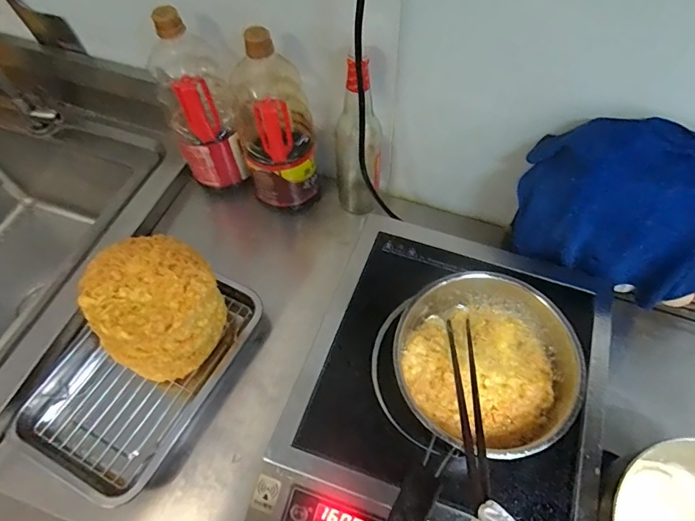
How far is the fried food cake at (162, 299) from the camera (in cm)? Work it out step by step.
Edge pixels: (78, 307), (226, 307)
True size ≈ 19.4 cm
Size in the image = 226 - 78 = 148 px
Focal length ≈ 450 px
Depth = focal length · true size / size in the image = 450 · 19.4 / 148 = 59.0 cm
